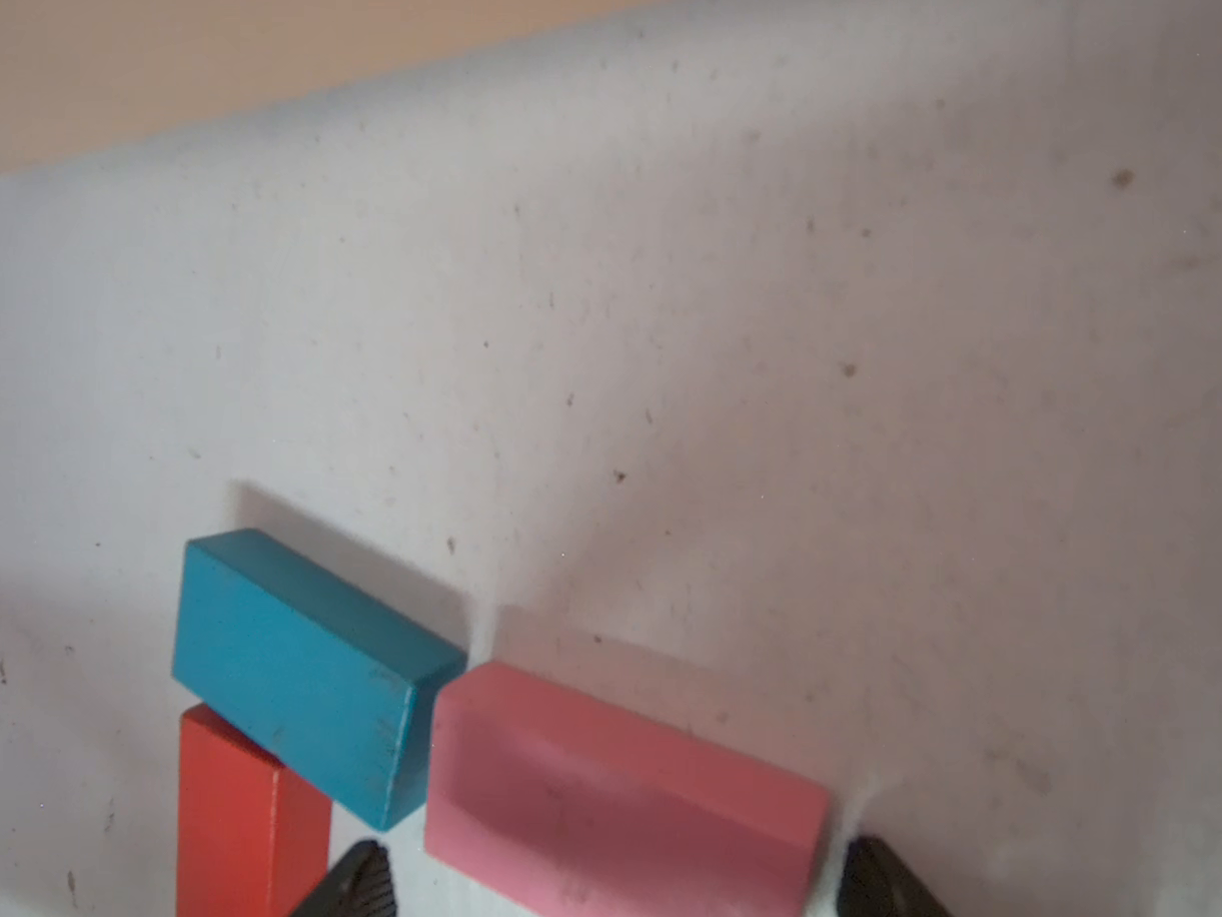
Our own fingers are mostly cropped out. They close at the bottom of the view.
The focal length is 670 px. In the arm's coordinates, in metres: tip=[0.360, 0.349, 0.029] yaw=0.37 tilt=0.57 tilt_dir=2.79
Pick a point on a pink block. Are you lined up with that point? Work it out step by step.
Pink block: at (624, 831)
Spot straight below the gripper: (639, 867)
Error right in the image ≈ -0.002 m
Error up in the image ≈ 0.005 m
Image right, in the arm's axes = (cos(yaw), sin(yaw)) = (cos(0.37), sin(0.37)) = (0.932, 0.362)
Image up, in the arm's axes = (-sin(yaw), cos(yaw)) = (-0.362, 0.932)
Move = error right × image right + error up × image up = -0.002 × (0.932, 0.362) + 0.005 × (-0.362, 0.932) = (-0.004, 0.004) m
Target = tip + move = (0.360, 0.349) + (-0.004, 0.004) = (0.356, 0.353) m
Distance to move = √((-0.004)² + 0.004²) = 0.006 m
Lined up (within 0.02 m)? 0.006 < 0.02, so yes
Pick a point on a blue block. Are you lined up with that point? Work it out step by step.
Blue block: at (296, 665)
Spot straight below the gripper: (639, 867)
Error right in the image ≈ -0.069 m
Error up in the image ≈ 0.017 m
Image right, in the arm's axes = (cos(yaw), sin(yaw)) = (cos(0.37), sin(0.37)) = (0.932, 0.362)
Image up, in the arm's axes = (-sin(yaw), cos(yaw)) = (-0.362, 0.932)
Move = error right × image right + error up × image up = -0.069 × (0.932, 0.362) + 0.017 × (-0.362, 0.932) = (-0.070, -0.009) m
Target = tip + move = (0.360, 0.349) + (-0.070, -0.009) = (0.290, 0.340) m
Distance to move = √((-0.070)² + (-0.009)²) = 0.071 m
Lined up (within 0.02 m)? 0.071 ≥ 0.02, so no
